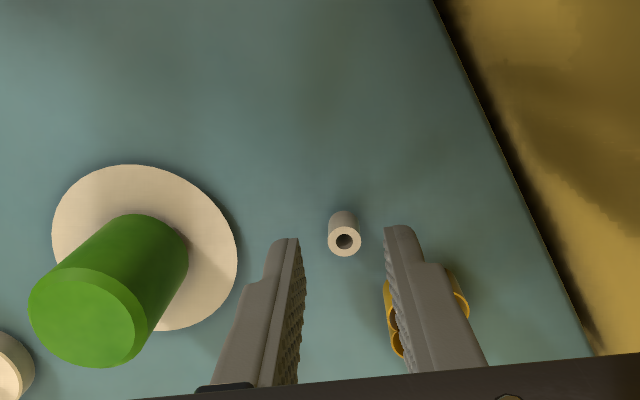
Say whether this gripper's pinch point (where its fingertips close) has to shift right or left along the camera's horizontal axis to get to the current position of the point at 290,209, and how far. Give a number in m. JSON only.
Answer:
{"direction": "left", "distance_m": 0.021}

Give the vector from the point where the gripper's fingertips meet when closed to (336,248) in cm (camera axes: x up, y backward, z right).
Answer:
(0.1, -1.4, -0.2)

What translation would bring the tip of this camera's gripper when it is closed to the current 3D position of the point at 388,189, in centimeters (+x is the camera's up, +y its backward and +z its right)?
(2.5, -2.1, 1.9)

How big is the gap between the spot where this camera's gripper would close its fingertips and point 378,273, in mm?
41

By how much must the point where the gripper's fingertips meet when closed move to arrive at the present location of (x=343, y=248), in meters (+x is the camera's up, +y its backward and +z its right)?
(0.001, -0.014, 0.001)

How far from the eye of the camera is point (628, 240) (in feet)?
0.375

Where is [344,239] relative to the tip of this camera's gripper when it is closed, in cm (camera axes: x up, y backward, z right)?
(0.4, -2.2, 0.2)

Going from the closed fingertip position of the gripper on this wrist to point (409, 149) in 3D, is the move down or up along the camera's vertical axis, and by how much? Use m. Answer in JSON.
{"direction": "up", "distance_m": 0.040}

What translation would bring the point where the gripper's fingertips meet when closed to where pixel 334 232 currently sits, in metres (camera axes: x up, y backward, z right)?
(0.008, -0.011, -0.003)

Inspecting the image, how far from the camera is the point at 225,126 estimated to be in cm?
17.6

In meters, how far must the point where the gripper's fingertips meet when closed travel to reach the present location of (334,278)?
0.040

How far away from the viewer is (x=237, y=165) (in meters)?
0.182

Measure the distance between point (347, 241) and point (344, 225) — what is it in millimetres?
11

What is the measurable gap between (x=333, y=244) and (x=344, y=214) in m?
0.015

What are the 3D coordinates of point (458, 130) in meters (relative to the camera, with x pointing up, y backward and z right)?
(0.027, -0.174, 0.054)

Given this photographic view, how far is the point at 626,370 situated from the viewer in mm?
67

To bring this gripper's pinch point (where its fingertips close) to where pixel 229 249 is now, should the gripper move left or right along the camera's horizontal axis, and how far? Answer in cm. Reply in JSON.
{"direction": "left", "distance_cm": 4.7}

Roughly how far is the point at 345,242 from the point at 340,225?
1.1cm

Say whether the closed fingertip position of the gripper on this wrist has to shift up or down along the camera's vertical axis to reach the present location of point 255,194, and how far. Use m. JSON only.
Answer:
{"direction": "up", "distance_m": 0.023}

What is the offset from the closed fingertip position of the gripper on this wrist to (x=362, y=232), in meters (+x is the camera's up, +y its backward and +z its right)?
(0.007, -0.028, 0.010)
